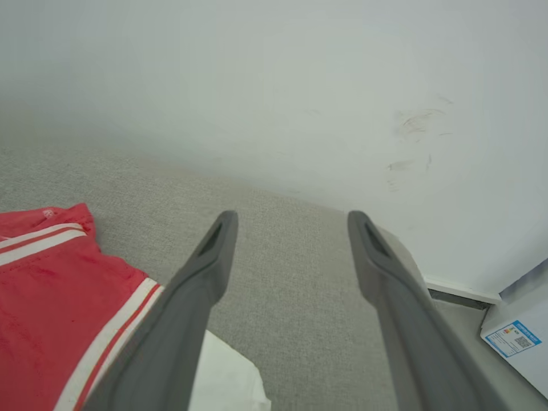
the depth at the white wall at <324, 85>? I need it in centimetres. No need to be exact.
46 centimetres or so.
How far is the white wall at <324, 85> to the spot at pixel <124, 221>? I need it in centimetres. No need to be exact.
Estimated: 36 centimetres.
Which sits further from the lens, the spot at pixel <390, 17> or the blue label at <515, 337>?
The blue label at <515, 337>, it's more distant.
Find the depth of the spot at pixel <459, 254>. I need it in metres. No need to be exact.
Somewhere near 0.68 metres.
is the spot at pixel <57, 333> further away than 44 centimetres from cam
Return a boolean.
false
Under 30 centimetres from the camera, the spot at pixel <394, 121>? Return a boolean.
false
